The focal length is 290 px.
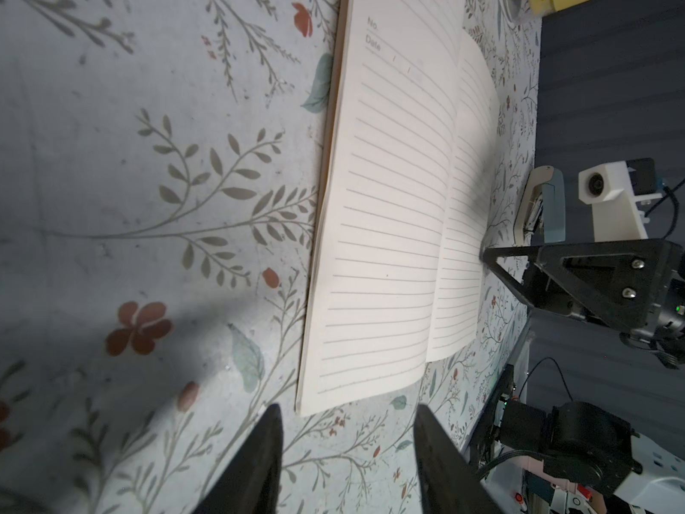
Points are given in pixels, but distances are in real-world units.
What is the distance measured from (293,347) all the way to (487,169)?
11.74 inches

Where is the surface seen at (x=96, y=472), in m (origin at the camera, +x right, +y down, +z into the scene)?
(-0.071, 0.058, 0.084)

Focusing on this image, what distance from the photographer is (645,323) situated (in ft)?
0.65

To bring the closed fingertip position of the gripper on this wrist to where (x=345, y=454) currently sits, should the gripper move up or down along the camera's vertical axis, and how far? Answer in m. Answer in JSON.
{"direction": "down", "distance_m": 0.061}

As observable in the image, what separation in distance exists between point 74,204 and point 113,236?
1.1 centimetres

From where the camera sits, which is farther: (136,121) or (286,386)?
(286,386)

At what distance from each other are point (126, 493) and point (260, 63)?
5.68 inches

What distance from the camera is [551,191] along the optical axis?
1.532 feet

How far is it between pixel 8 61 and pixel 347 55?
0.12 metres

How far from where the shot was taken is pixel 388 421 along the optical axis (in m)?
0.21

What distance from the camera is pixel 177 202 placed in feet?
0.31

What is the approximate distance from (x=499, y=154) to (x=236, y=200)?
1.204 ft

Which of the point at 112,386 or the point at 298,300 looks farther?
the point at 298,300

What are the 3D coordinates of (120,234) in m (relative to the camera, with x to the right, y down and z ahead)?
(-0.064, -0.006, 0.084)

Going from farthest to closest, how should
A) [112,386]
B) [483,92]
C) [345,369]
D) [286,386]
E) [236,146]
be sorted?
[483,92] → [345,369] → [286,386] → [236,146] → [112,386]

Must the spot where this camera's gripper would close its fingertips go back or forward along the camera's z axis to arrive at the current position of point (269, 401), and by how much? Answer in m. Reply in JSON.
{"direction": "forward", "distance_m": 0.033}

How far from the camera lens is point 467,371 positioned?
0.34 meters

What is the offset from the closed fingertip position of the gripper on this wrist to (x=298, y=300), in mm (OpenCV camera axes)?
(-22, -31, 40)

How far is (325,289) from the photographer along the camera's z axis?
0.14m

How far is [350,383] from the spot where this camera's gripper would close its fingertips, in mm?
72

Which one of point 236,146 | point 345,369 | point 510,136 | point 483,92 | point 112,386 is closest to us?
point 112,386

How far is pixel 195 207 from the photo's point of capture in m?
0.10

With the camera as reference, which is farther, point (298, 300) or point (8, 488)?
point (298, 300)

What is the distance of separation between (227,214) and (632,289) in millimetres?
274

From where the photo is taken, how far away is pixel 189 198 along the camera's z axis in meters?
0.10

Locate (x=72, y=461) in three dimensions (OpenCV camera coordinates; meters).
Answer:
(-0.074, 0.052, 0.080)

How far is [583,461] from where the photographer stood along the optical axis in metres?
0.34
